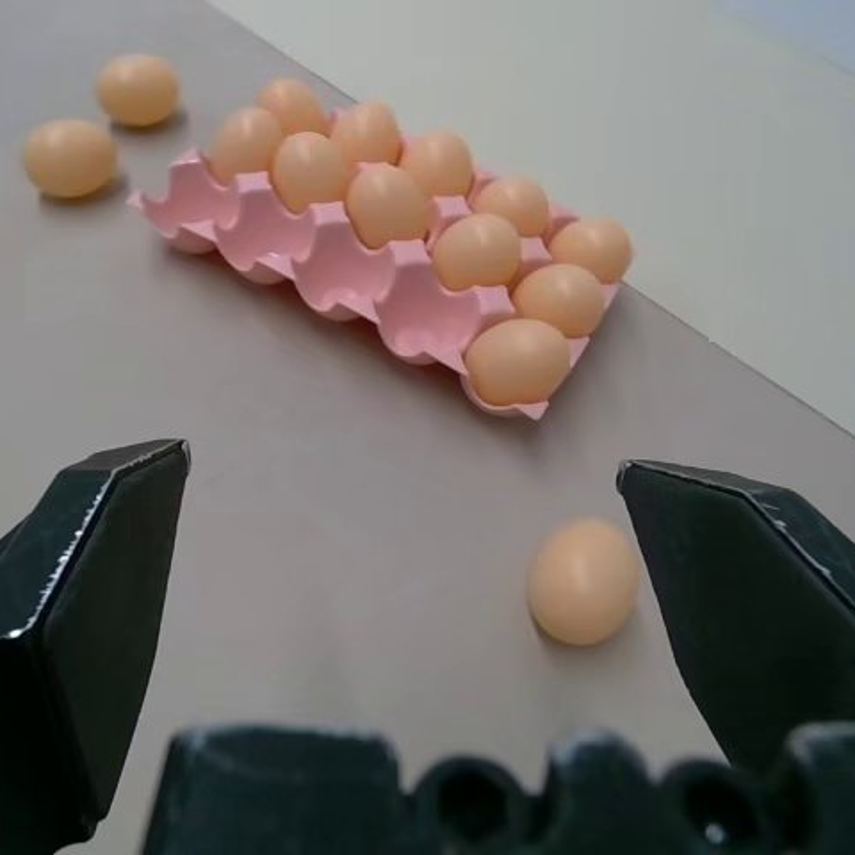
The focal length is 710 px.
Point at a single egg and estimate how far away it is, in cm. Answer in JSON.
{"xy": [581, 579], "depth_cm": 24.4}
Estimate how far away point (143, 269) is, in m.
0.354
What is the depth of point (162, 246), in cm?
36.6
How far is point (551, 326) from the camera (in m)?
0.302
